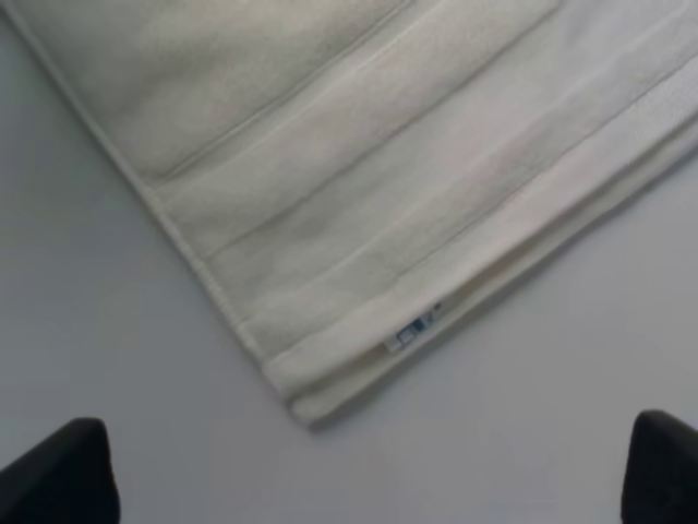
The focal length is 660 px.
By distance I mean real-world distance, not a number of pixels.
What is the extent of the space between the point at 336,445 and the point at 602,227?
134mm

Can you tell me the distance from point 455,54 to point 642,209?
94 mm

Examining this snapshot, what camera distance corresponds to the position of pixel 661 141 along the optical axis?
0.844ft

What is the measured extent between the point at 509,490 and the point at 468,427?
0.094ft

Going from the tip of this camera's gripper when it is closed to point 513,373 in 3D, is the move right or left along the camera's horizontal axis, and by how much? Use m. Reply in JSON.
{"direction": "right", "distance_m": 0.061}

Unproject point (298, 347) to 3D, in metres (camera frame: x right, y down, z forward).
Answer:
(-0.021, 0.033, 0.260)

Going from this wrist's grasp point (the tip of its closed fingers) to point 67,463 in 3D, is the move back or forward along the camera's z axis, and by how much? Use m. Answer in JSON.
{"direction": "back", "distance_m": 0.021}

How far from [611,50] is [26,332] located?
0.840 ft

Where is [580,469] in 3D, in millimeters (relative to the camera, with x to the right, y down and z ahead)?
(88, 79, 258)

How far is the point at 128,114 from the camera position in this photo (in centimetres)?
26.8

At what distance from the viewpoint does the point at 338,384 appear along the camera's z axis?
0.854ft

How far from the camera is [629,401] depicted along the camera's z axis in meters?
0.258

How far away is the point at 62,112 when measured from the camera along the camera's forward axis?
27.0cm

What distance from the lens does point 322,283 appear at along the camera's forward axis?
0.860ft

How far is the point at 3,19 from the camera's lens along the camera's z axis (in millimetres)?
272

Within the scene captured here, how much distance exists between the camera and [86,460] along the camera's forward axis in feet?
0.342

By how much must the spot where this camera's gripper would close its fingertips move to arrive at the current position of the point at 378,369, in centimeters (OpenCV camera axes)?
(0.8, 1.1, 14.0)

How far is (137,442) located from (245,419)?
1.73 inches

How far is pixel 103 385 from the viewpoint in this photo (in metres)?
0.268

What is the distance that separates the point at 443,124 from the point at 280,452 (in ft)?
0.473

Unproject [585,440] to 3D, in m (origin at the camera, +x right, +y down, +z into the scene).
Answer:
(0.090, 0.068, 0.258)

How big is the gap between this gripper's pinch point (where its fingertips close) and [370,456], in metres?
0.150
